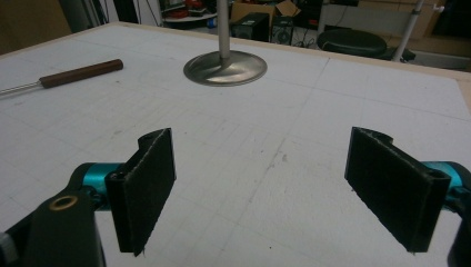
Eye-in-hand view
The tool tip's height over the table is 10.4cm.
